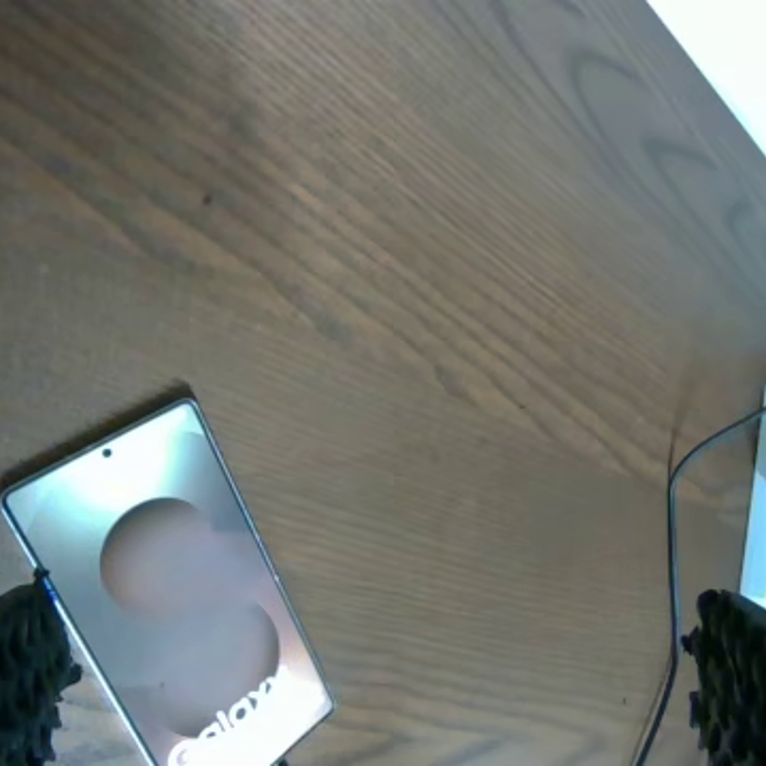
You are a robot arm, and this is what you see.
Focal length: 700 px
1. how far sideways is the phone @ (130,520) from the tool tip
left by 0.10 m
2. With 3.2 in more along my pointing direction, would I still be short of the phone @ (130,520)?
yes
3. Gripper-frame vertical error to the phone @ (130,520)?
down by 0.09 m
